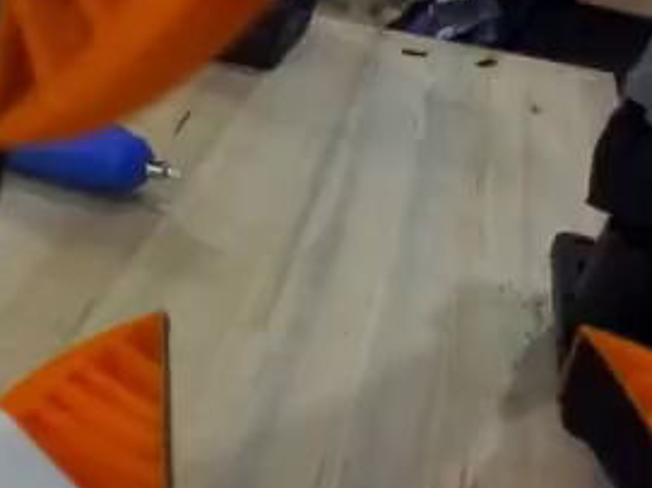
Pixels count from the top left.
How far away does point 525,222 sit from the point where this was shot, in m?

It's 0.641 m away.

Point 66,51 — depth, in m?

Its depth is about 0.105 m.

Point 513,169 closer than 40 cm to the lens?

no

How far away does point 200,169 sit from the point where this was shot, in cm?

Estimated at 62.1 cm.

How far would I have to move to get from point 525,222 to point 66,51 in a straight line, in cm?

56.1 cm

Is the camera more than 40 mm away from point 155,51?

yes

